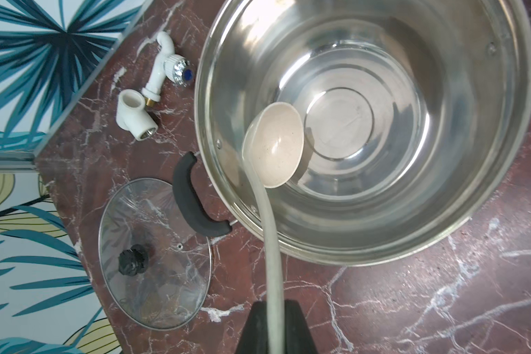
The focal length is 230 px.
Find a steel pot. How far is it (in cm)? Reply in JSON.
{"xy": [397, 57], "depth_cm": 26.7}
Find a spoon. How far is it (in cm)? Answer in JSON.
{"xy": [273, 143], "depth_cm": 26.0}
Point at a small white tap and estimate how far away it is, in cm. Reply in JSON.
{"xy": [170, 65], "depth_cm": 33.4}
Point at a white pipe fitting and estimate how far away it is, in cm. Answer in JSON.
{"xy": [133, 119], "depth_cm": 35.2}
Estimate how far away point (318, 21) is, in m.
0.249
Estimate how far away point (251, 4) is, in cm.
21.7
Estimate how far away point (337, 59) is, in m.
0.290
